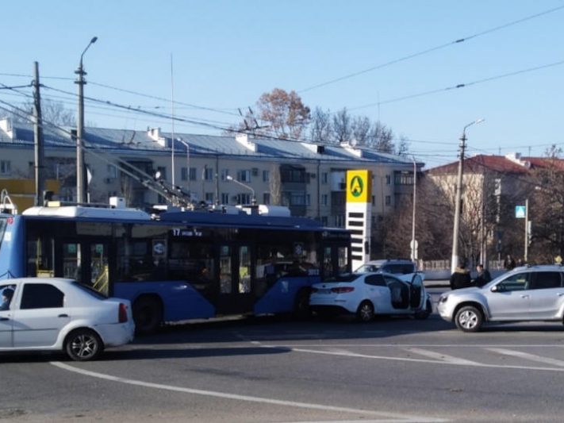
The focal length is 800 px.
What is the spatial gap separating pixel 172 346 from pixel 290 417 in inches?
289

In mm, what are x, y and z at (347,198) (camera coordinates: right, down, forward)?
(3076, -631, 37761)

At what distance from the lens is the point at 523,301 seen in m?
20.2

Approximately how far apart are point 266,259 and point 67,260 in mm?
6223

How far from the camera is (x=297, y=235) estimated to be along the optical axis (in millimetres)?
22931

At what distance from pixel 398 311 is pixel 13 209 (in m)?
11.3

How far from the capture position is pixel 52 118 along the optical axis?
236ft

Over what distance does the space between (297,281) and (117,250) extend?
6.38 m

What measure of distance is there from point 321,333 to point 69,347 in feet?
24.9

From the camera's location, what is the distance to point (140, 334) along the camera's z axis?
18532 mm

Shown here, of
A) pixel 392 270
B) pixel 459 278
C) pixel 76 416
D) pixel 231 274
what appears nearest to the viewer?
pixel 76 416

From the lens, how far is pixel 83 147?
80.2 feet

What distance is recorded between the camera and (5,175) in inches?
2279

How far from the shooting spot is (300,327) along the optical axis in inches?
841

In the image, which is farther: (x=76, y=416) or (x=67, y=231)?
(x=67, y=231)

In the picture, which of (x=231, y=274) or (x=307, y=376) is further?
(x=231, y=274)

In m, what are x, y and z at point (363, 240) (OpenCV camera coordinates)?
(3.66, 1.32, 36.25)

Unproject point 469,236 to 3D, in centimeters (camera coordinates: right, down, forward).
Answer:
(1359, 185, 5901)

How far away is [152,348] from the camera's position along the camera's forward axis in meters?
16.2

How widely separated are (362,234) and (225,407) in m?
26.9

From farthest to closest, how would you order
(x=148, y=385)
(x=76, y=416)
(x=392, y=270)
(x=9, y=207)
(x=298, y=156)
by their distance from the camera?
1. (x=298, y=156)
2. (x=392, y=270)
3. (x=9, y=207)
4. (x=148, y=385)
5. (x=76, y=416)

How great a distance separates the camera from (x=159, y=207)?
66.1ft
